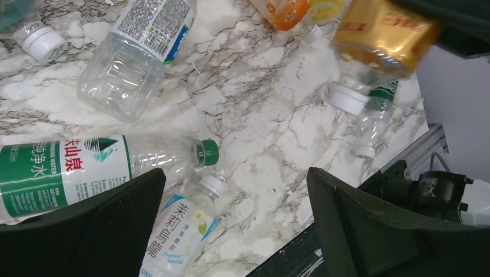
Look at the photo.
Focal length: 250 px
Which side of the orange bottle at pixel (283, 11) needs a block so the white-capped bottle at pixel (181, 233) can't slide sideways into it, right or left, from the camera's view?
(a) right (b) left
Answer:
(b)
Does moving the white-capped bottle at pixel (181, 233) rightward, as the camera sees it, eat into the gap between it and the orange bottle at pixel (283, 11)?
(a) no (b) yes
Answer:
(b)
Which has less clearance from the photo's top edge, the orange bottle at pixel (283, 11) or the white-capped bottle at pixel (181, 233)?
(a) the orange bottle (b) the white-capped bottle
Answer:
(a)
